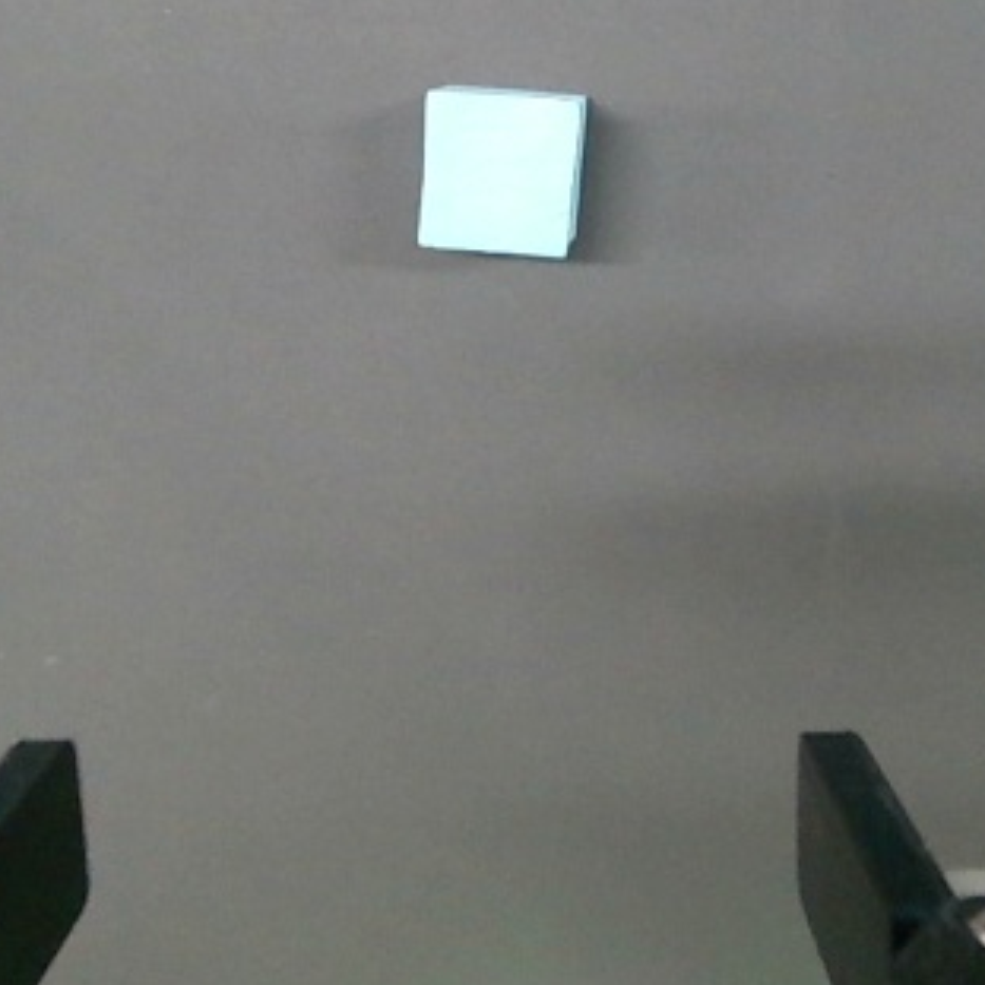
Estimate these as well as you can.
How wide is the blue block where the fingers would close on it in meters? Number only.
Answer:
0.063
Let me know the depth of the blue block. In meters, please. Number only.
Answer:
0.460
